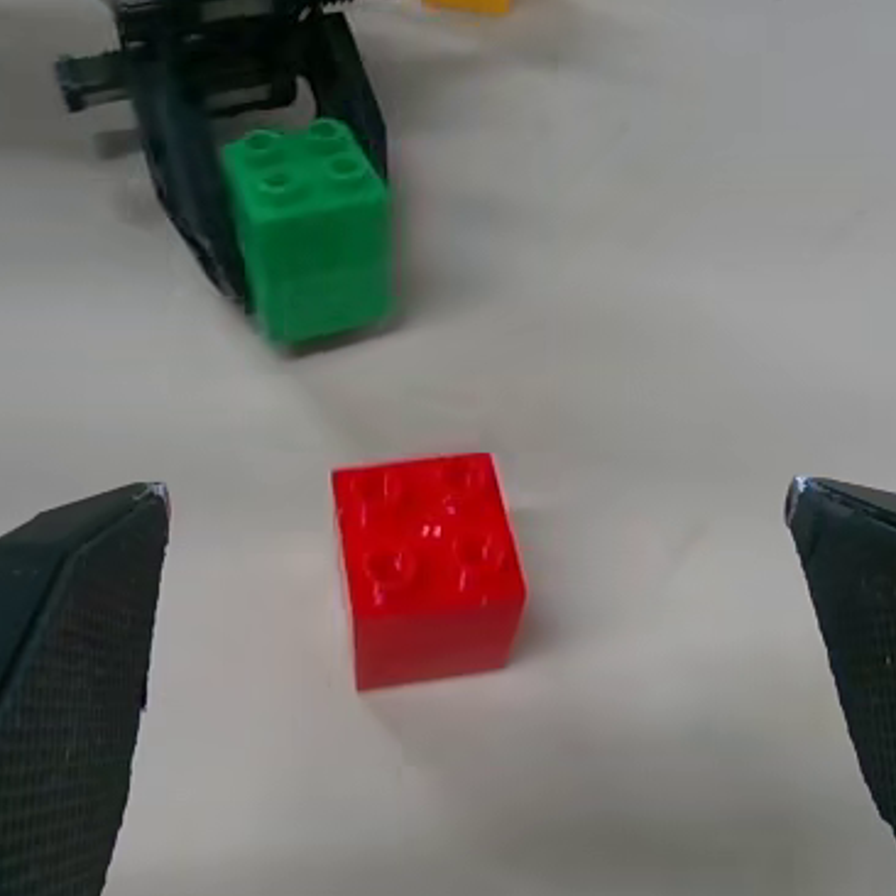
Looking at the small green plastic cube @ (312, 204), how wide is it (mm)? A rough figure will do. Don't use digits.
thirty-one millimetres
Is the red cube @ (432, 566)'s width under 10 millimetres?
no
Camera-to-red cube @ (432, 566) range (mm)? A rough figure will do. Don't use digits.
one hundred forty-nine millimetres
Say how far the small green plastic cube @ (312, 204) is from the red cube @ (432, 566). [mm] A rough figure will do. Don't use digits.
seventy-nine millimetres
Guess how far the small green plastic cube @ (312, 204) is from the lens. [mm] A rough figure will do. Don't use digits.
one hundred eighty-nine millimetres
